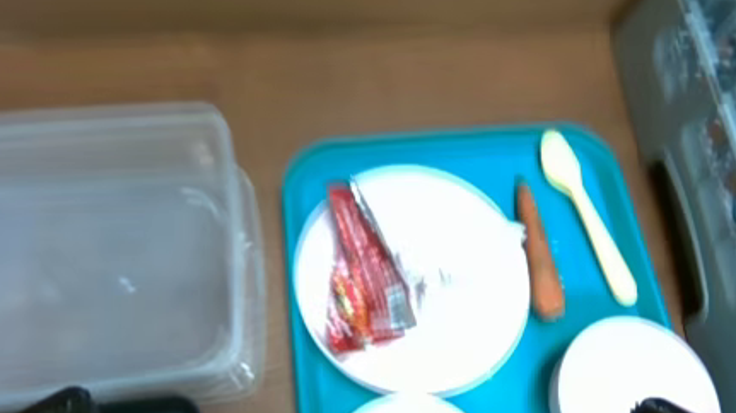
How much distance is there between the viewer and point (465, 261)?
0.46 meters

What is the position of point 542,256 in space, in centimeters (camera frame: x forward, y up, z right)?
(44.7, -4.1, 14.0)

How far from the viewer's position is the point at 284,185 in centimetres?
46.2

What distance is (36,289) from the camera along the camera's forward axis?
16.66 inches

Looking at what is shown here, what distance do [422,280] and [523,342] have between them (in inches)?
3.90

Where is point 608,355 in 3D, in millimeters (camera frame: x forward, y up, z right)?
(408, -111, 179)

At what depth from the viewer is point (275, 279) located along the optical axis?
1.464 feet

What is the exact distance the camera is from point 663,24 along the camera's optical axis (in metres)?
0.50

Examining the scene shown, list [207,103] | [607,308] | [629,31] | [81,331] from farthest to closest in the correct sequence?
[629,31]
[207,103]
[607,308]
[81,331]

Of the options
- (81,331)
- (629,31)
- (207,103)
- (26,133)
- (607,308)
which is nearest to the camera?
(26,133)

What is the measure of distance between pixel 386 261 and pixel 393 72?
0.21 metres

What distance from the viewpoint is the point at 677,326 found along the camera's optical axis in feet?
1.52

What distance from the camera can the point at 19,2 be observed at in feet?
1.57

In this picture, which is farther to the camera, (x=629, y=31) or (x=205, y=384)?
(x=629, y=31)

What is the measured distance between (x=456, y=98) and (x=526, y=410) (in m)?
0.29

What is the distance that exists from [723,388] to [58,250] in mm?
533

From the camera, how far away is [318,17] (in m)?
0.54

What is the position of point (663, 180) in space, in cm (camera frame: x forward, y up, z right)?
(51.1, 2.4, 27.2)

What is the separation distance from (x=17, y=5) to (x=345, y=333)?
40.1 centimetres

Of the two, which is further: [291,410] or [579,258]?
[579,258]

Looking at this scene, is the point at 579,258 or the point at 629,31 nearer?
the point at 579,258

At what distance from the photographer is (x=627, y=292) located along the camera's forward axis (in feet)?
1.51

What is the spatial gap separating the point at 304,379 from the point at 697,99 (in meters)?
0.39
